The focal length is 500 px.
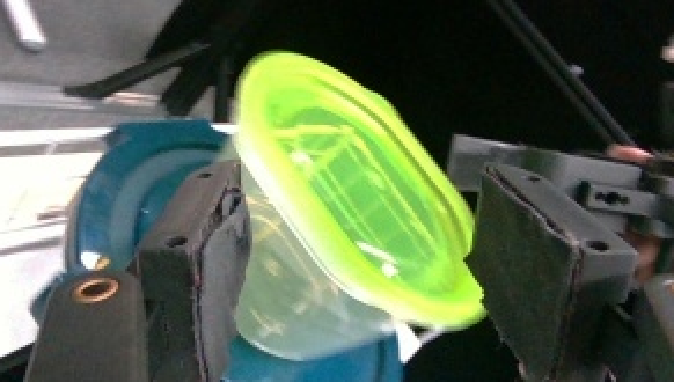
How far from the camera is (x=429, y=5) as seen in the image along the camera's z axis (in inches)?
45.66

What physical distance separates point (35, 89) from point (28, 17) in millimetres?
266

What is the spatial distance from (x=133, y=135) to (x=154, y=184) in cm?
2.3

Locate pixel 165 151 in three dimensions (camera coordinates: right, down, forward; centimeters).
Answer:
(-6.8, -1.6, 19.5)

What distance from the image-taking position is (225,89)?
1414mm

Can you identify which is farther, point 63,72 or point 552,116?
point 63,72

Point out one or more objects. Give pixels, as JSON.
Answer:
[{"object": "green lid", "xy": [346, 186]}]

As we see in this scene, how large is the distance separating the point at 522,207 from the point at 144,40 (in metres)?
1.949

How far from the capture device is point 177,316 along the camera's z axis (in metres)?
0.074

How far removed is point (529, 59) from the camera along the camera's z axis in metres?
1.087

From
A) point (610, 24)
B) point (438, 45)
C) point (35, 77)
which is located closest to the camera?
point (610, 24)

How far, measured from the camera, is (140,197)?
0.563 feet

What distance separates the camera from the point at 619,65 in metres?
1.021

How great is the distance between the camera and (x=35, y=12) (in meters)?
1.485

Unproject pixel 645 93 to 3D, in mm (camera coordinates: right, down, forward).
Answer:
(606, -192, 1010)

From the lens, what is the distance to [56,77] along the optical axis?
4.551ft

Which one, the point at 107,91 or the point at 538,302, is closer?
the point at 538,302
